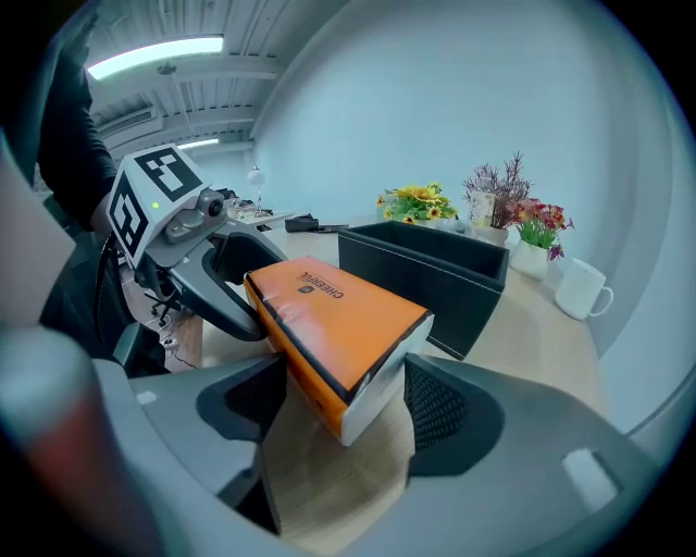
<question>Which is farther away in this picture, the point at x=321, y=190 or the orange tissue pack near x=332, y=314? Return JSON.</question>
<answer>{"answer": "point at x=321, y=190"}</answer>
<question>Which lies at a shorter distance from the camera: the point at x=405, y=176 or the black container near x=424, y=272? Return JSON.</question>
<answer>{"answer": "black container near x=424, y=272"}</answer>
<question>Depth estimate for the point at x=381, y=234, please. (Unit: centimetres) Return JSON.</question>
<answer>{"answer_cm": 29}</answer>
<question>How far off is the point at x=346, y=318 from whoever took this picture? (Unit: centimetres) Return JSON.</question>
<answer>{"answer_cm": 9}</answer>
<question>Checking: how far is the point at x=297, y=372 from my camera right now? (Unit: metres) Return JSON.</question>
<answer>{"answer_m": 0.09}</answer>
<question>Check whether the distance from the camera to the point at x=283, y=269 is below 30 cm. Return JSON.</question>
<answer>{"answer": true}</answer>
